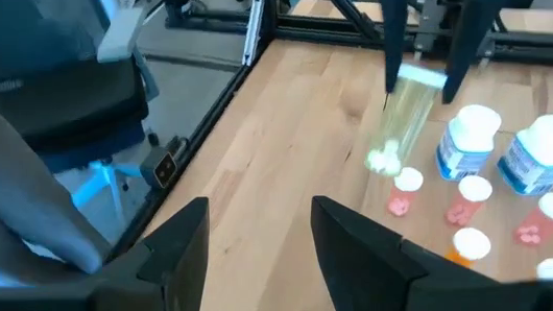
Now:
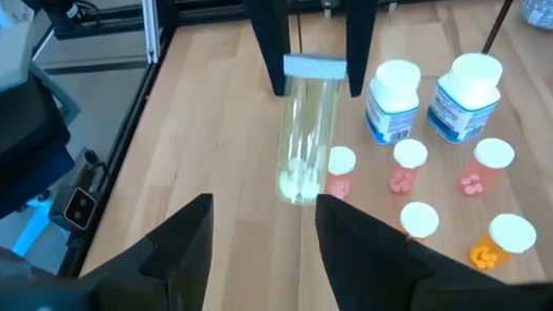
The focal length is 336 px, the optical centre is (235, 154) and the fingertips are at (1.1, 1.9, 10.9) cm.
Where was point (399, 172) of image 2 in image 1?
[459, 205]
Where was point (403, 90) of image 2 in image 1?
[480, 133]
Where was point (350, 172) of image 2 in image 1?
[414, 192]
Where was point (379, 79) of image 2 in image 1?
[459, 119]
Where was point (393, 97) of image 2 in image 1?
[469, 138]
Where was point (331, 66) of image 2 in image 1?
[435, 74]
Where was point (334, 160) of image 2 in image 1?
[403, 177]
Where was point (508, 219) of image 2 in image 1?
out of view
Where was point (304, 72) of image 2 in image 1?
[411, 74]
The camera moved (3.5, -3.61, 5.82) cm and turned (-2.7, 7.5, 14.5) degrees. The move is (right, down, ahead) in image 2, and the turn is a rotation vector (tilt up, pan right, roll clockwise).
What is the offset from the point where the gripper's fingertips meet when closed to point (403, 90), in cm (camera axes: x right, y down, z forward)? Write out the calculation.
Same point in image 1: (480, 133)
Lens distortion: small
With the camera's turn undone = (480, 133) rotated by (2.7, -7.5, -14.5) degrees = (407, 68)
Parallax in y = 68 - 90 = -22 px
Pixels from centre = 68 - 154 = -86 px
Depth = (focal length * move down - pixels from centre * move ahead) / parallax = (336 * (-3.61) - (-86) * 5.82) / (-22) = (-1212.96 - (-500.52)) / (-22) = -712.44 / (-22) = 32.4 cm
Right of the camera = (x - centre x) * depth / focal length = (403 - 235) * 32.4 / 336 = 16.2 cm
Down from the camera = (y - centre y) * depth / focal length = (90 - 154) * 32.4 / 336 = -6.2 cm
From the fingertips = (right, down, depth) - fingertips = (16.2, -6.2, 32.4) - (1.1, 1.9, 10.9) = (15.1, -8.1, 21.5) cm
Between the fingers? no
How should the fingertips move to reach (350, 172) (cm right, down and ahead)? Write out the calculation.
Same point in image 1: (414, 192)
Lens distortion: small
With the camera's turn undone = (414, 192) rotated by (2.7, -7.5, -14.5) degrees = (363, 137)
Parallax in y = 137 - 172 = -35 px
Pixels from centre = 137 - 154 = -17 px
Depth = (focal length * move down - pixels from centre * move ahead) / parallax = (336 * (-3.61) - (-17) * 5.82) / (-35) = (-1212.96 - (-98.94)) / (-35) = -1114.02 / (-35) = 31.8 cm
Right of the camera = (x - centre x) * depth / focal length = (350 - 235) * 31.8 / 336 = 10.9 cm
Down from the camera = (y - centre y) * depth / focal length = (172 - 154) * 31.8 / 336 = 1.7 cm
From the fingertips = (right, down, depth) - fingertips = (10.9, 1.7, 31.8) - (1.1, 1.9, 10.9) = (9.8, -0.2, 20.9) cm
Between the fingers? no
